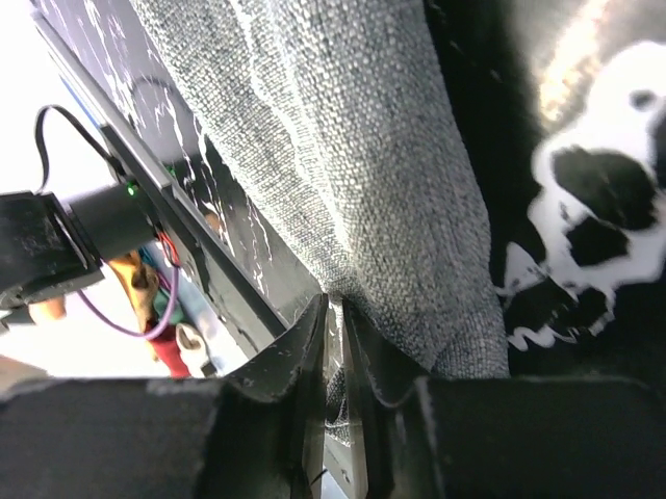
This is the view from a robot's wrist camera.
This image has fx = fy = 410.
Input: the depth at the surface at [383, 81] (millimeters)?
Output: It's roughly 73 mm from the lens.
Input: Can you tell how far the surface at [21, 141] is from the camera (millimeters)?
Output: Its depth is about 568 mm.
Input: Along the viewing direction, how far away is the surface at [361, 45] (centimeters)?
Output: I'd say 7.1 cm.
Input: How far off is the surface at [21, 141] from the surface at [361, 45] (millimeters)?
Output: Around 681 mm, point to point.
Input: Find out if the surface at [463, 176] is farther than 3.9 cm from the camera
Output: Yes
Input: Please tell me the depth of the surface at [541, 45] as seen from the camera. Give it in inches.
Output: Its depth is about 2.4 in.
